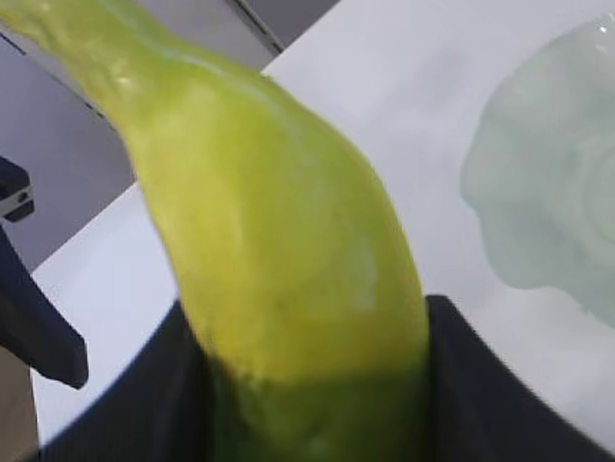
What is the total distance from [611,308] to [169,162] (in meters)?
0.380

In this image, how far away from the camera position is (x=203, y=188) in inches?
3.79

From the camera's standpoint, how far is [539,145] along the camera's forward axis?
47.9 centimetres

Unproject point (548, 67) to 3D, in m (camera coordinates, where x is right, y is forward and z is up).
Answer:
(0.165, 0.472, 0.112)

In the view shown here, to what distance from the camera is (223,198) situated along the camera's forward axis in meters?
0.095

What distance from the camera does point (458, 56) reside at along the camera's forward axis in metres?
0.602

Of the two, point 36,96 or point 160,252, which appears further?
point 36,96

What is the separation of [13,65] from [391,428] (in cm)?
126.0

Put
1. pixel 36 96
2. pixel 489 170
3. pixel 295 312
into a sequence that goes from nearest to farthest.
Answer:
pixel 295 312 < pixel 489 170 < pixel 36 96

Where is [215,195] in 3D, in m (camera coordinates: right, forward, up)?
(-0.013, 0.095, 0.005)

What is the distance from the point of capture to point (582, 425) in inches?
15.72

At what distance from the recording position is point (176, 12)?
1229 mm

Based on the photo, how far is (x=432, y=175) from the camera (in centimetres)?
55.0

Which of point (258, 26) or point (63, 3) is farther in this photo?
point (258, 26)

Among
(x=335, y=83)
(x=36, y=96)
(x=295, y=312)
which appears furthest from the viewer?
(x=36, y=96)

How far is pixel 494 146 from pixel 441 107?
119 millimetres

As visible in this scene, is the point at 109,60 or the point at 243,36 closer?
the point at 109,60

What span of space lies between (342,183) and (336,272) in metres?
0.013

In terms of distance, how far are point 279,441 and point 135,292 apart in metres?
0.625

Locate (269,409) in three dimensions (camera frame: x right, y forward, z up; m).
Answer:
(-0.005, 0.093, -0.023)

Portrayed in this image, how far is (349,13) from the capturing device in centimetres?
72.8

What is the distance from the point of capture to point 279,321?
0.092 metres
